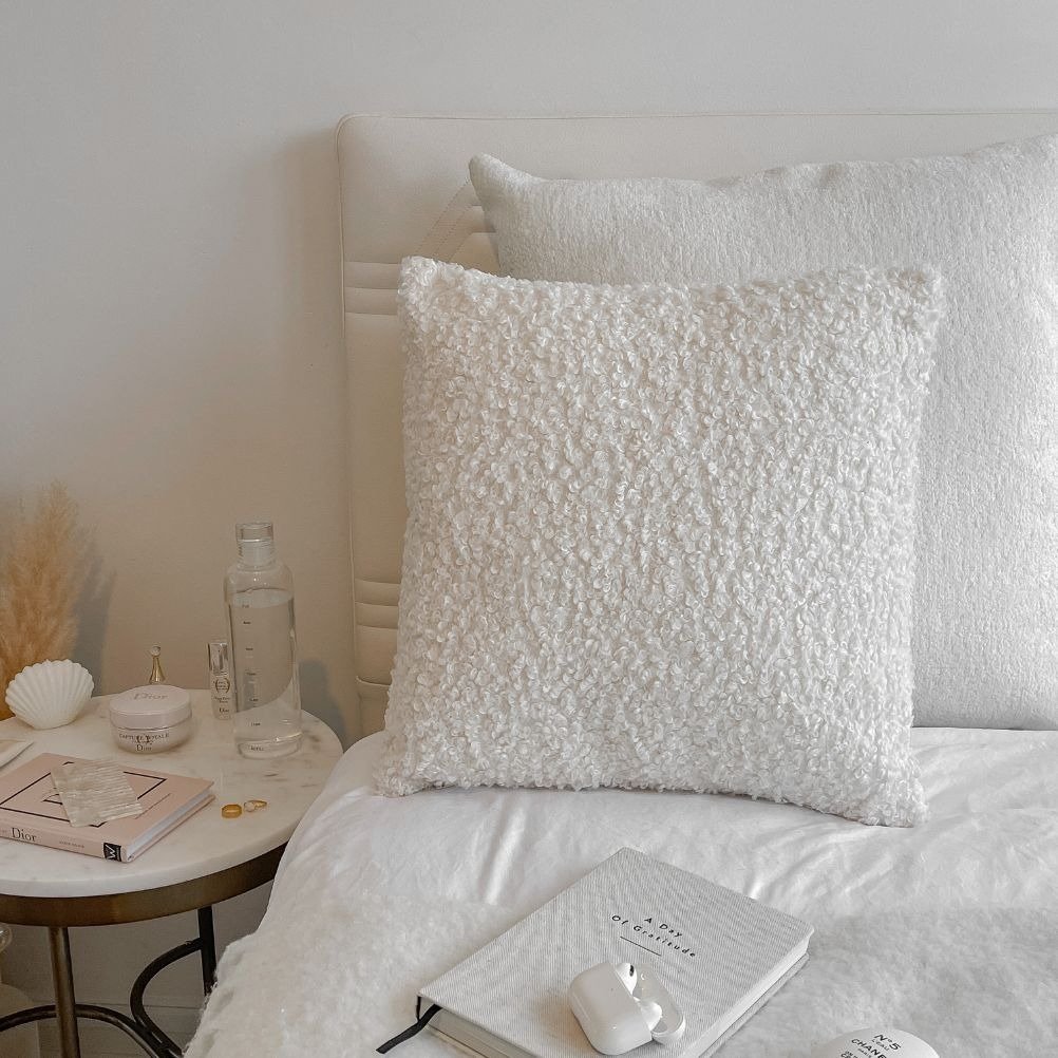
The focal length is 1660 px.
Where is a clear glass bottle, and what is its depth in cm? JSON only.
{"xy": [262, 646], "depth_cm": 155.6}
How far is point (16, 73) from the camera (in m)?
1.678
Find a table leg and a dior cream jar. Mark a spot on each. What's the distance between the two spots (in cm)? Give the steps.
Table leg: at (207, 949), depth ≈ 163.0 cm
Dior cream jar: at (150, 718), depth ≈ 154.1 cm
Gap in the image plane ≈ 24.0 cm
Depth gap = 163.0 - 154.1 = 8.9 cm
Total distance = √(gap in the image plane² + depth gap²) = √(24.0² + 8.9²) = 25.6 cm
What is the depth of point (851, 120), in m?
1.591
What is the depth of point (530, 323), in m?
1.312
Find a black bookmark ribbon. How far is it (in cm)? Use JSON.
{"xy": [410, 1031], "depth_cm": 109.8}
